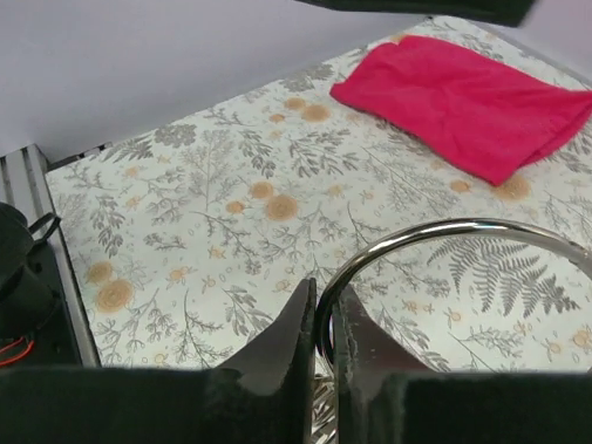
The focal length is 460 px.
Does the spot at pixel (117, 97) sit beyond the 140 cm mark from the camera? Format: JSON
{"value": false}
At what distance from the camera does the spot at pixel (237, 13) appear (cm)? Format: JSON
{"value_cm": 69.6}
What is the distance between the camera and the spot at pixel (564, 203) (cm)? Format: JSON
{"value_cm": 48.7}
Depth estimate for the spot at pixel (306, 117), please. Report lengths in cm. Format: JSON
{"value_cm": 64.5}
